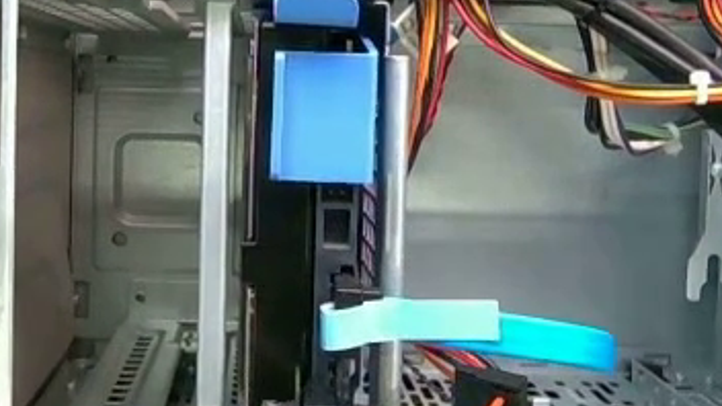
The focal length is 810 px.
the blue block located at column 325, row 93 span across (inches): 0.8
